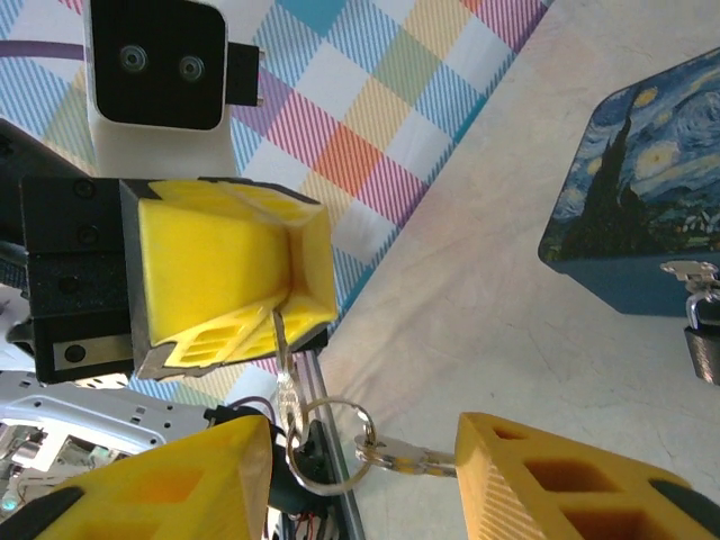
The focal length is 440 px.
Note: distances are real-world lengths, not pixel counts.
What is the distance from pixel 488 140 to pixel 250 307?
57.4 centimetres

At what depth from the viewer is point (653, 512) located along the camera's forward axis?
56 millimetres

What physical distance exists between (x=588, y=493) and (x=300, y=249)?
0.067 metres

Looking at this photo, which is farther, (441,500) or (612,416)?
(441,500)

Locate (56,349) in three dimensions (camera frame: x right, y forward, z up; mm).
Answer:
(-95, 140, -25)

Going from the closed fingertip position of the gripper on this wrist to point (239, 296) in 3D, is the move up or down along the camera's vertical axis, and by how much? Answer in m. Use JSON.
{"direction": "up", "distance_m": 0.030}

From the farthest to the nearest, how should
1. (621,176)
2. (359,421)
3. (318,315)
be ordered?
(359,421) > (621,176) > (318,315)

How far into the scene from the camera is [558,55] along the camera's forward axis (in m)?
0.548

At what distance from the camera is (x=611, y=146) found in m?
0.265

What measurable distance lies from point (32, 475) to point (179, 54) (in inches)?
53.47

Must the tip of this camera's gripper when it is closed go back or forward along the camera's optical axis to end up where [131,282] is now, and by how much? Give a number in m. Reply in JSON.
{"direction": "forward", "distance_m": 0.030}

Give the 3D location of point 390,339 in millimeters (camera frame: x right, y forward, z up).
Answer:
(45, 547, -84)

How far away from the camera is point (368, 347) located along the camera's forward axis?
0.589 m

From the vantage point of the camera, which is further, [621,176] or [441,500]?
[441,500]

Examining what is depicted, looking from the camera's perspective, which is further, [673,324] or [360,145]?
[360,145]

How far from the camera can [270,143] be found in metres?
0.699

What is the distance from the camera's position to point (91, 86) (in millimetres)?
141

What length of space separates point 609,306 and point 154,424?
1.346ft

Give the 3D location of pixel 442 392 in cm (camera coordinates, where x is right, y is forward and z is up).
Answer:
(8.1, 40.9, -11.2)

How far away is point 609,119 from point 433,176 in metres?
0.496

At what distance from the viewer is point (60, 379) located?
0.463ft

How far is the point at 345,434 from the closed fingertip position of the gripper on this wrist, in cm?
45.5

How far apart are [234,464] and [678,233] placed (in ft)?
0.706

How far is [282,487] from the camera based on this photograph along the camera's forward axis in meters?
0.460

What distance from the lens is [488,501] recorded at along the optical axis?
0.069 m

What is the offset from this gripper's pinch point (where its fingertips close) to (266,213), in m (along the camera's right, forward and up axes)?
(-0.023, 0.013, 0.049)

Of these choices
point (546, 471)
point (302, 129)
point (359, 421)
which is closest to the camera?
point (546, 471)
